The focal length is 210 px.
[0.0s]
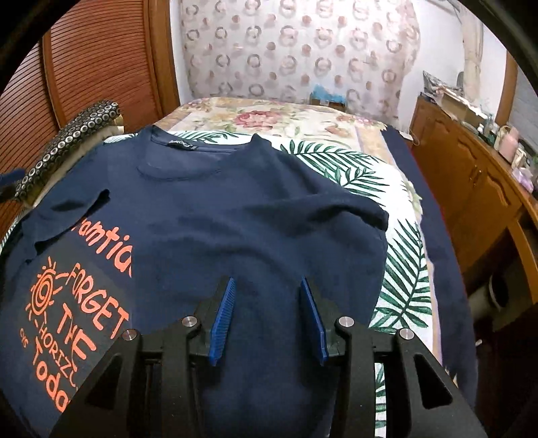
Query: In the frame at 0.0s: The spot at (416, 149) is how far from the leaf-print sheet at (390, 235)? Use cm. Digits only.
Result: 185
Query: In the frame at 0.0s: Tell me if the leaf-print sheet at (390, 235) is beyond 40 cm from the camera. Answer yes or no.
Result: No.
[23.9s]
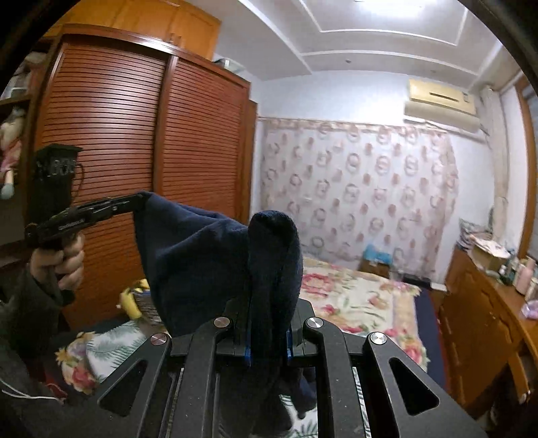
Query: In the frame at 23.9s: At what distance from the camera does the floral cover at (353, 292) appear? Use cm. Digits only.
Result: 133
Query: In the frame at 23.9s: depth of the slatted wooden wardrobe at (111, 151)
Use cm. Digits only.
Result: 71
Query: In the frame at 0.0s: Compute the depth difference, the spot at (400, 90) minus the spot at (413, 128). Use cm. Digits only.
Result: -19
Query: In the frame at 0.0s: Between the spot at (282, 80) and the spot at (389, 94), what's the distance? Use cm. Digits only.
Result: 95
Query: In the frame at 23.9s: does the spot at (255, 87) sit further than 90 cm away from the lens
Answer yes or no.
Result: Yes.
